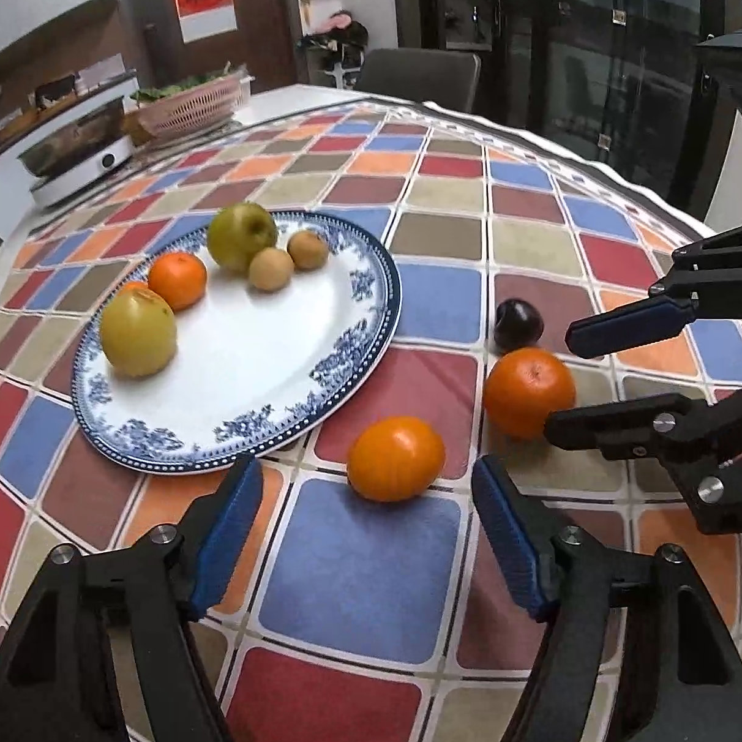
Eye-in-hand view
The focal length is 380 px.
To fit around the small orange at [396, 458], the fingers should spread 0.037 metres.
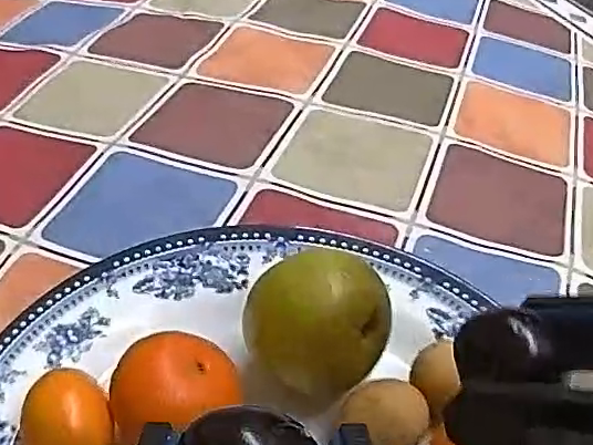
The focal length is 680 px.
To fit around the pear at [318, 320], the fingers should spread 0.046 metres.
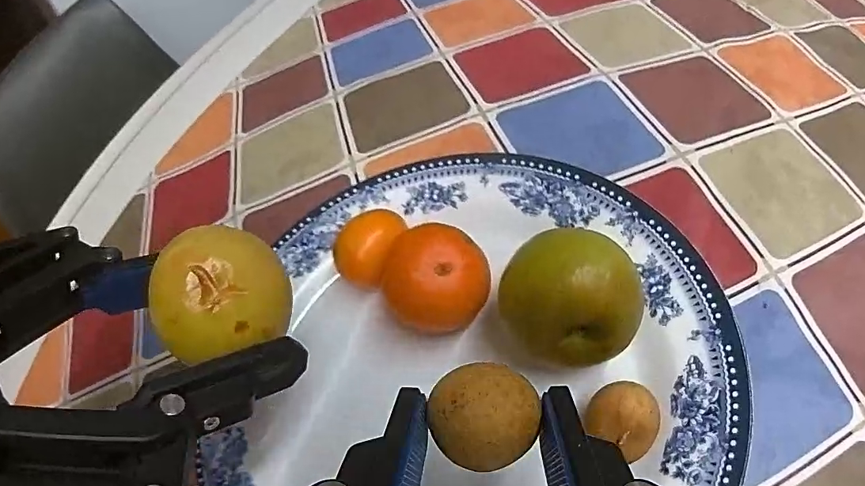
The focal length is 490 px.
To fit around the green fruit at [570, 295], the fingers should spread 0.046 metres.
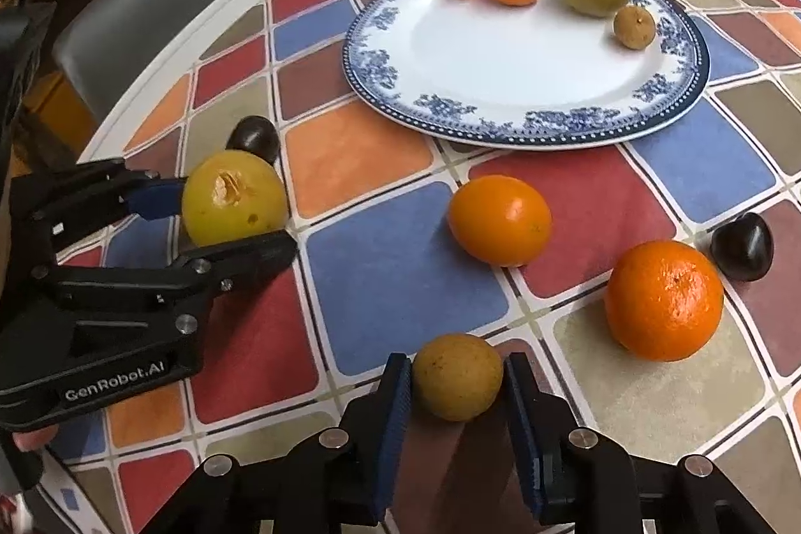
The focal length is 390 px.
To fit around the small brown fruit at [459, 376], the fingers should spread 0.026 metres.
